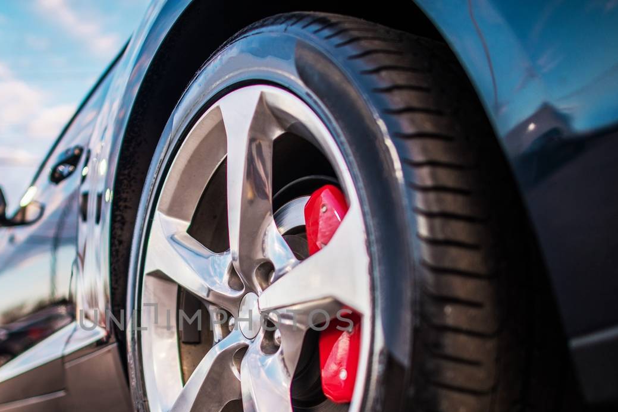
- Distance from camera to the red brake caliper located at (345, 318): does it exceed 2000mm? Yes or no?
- No
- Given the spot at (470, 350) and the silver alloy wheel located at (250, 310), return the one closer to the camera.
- The spot at (470, 350)
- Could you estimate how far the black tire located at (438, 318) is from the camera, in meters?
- Roughly 0.781m
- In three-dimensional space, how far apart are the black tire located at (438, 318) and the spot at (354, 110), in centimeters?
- Roughly 25.5cm
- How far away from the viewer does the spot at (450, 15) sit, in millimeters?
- Roughly 819mm
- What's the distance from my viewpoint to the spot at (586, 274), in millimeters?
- Roughly 728mm
